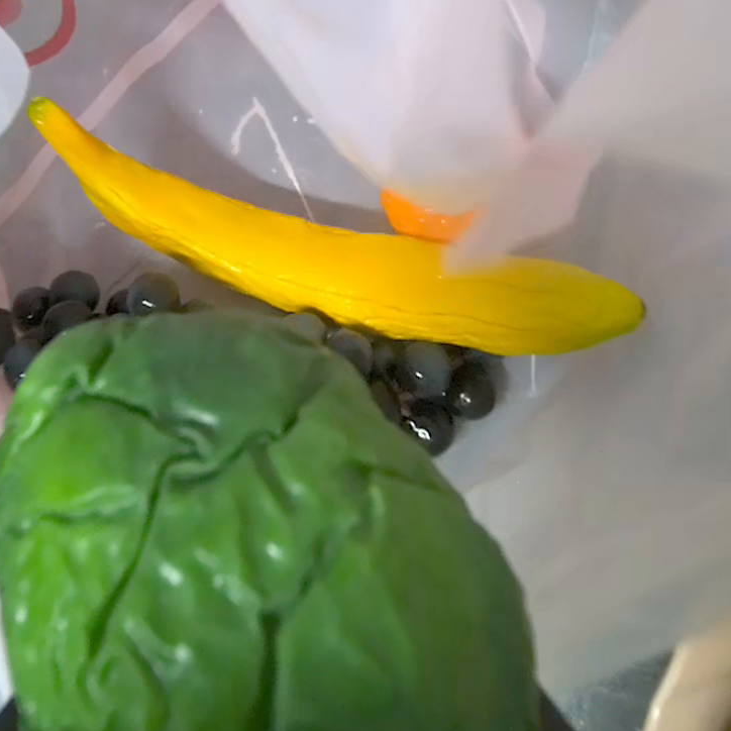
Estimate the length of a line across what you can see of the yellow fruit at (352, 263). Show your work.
Actual size: about 18.2 cm
Opposite edges: (77, 176), (599, 342)
Size in pixels = sqrt((599 - 77)^2 + (342 - 176)^2) = 548 px
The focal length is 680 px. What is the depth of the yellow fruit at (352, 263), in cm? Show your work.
Distance = focal length * actual size / size in pixels = 680 * 18.2 / 548 = 22.6 cm
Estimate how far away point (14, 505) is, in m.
0.076
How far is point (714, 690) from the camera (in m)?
0.177
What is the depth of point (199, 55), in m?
0.303
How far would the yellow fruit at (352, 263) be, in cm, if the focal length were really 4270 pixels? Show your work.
Distance = focal length * actual size / size in pixels = 4270 * 18.2 / 548 = 141.8 cm
